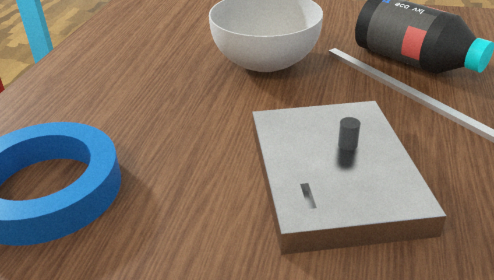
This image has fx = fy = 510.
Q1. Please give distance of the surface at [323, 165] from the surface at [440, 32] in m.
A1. 0.20 m

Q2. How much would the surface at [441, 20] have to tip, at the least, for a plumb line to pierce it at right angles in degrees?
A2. 20 degrees

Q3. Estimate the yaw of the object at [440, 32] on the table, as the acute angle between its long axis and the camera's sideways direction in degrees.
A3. 45 degrees

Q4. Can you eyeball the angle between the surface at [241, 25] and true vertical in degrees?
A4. 32 degrees

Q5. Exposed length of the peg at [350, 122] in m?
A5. 0.02 m

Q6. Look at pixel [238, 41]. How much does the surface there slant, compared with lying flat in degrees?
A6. 88 degrees

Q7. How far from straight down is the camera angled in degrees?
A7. 54 degrees

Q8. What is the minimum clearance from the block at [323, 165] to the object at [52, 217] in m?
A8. 0.11 m

